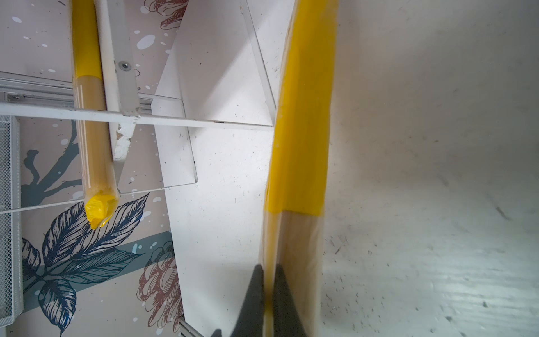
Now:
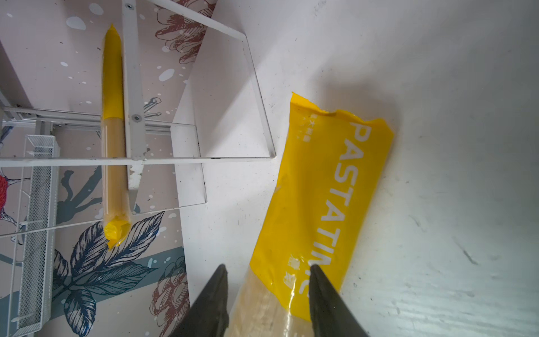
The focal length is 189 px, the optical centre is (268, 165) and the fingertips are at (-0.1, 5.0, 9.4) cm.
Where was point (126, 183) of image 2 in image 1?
[111, 153]
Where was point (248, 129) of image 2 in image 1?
[247, 98]
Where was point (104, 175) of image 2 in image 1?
[83, 142]
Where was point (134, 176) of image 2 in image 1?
[122, 142]
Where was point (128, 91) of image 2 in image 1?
[112, 32]
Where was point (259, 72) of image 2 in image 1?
[260, 32]
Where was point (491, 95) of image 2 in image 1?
out of view
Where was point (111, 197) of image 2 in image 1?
[93, 167]
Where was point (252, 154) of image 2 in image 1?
[255, 122]
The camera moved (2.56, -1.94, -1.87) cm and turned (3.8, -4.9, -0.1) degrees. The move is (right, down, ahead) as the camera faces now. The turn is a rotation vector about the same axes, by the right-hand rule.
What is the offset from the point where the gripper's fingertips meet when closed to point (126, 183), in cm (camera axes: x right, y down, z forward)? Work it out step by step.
Same point in image 1: (111, 153)
Lens distortion: small, but non-square pixels can throw off triangulation
Estimated depth ≈ 24.1 cm
Right of the camera ≈ -18.1 cm
Down from the camera ≈ 2.1 cm
Offset = (right, down, depth) - fingertips = (-18.1, 2.1, 24.1) - (-0.1, 5.0, 9.4) = (-18.0, -2.9, 14.7) cm
Is that point where the fingertips would close? no
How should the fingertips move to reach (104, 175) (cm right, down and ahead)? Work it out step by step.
Same point in image 1: (83, 142)
Lens distortion: small, but non-square pixels can throw off triangulation
Estimated depth ≈ 23.5 cm
Right of the camera = (x - centre x) · depth / focal length = (104 - 268) · 23.5 / 189 = -20.4 cm
Down from the camera = (y - centre y) · depth / focal length = (175 - 165) · 23.5 / 189 = 1.2 cm
Offset = (right, down, depth) - fingertips = (-20.4, 1.2, 23.5) - (-0.1, 5.0, 9.4) = (-20.3, -3.8, 14.1) cm
Is that point where the fingertips would close? no
